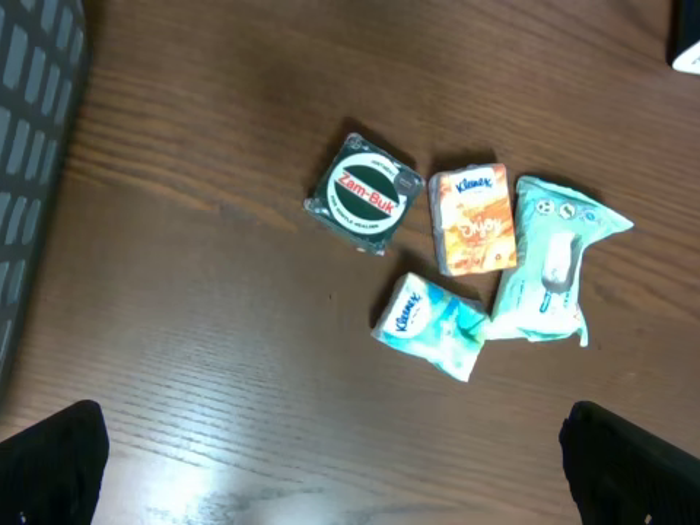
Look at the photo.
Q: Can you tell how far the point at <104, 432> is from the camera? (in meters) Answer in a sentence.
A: The camera is separated from the point at <104, 432> by 0.097 m.
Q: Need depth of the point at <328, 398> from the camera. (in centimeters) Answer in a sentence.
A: From the viewpoint of this photo, the point at <328, 398> is 34.9 cm away.
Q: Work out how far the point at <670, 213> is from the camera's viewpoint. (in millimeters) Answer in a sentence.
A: The point at <670, 213> has a depth from the camera of 398 mm.
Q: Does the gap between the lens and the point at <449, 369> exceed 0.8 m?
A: No.
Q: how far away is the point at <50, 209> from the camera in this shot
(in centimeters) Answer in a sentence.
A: From the viewpoint of this photo, the point at <50, 209> is 31.0 cm away.
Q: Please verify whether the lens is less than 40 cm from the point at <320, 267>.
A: Yes.
